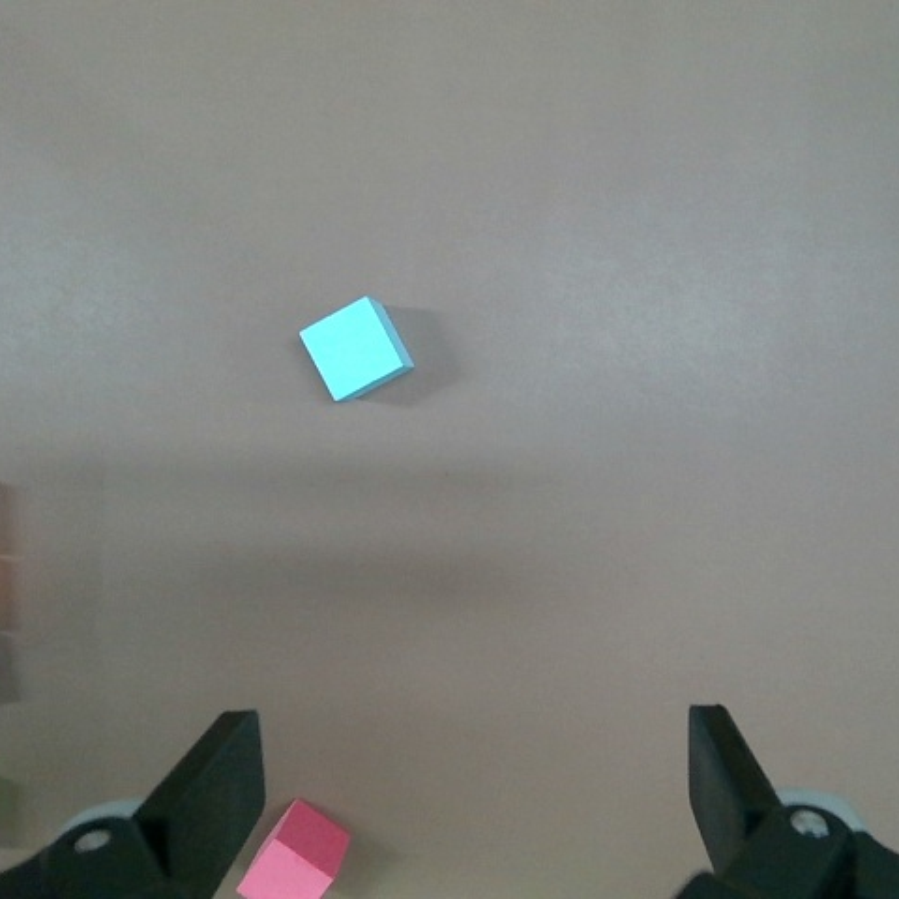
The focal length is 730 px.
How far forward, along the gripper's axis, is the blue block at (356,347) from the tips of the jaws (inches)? 15.5
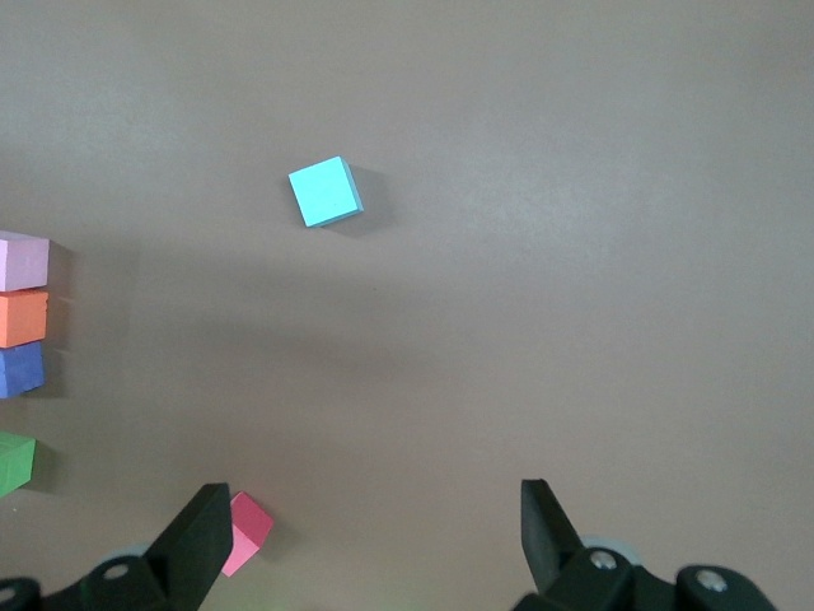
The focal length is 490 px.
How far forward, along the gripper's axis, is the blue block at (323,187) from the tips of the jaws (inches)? 14.9
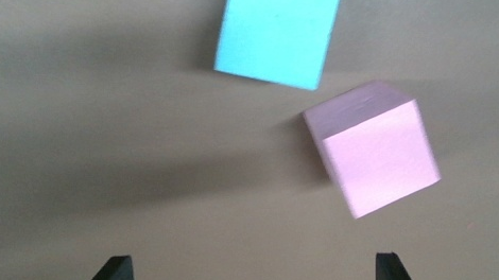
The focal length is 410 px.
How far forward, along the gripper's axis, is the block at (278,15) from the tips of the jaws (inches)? 2.8
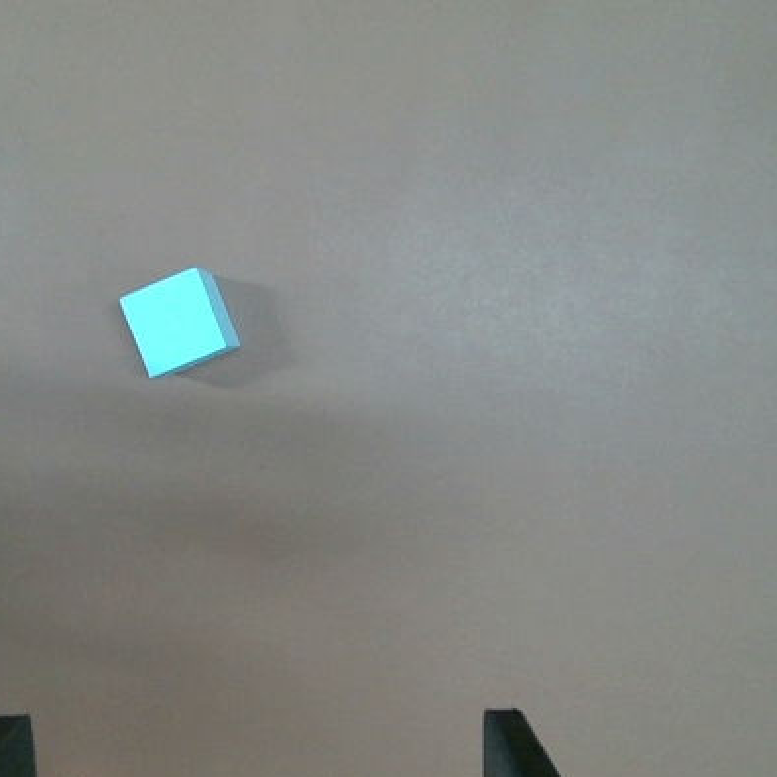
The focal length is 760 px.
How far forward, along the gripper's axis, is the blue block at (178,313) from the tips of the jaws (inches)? 14.8
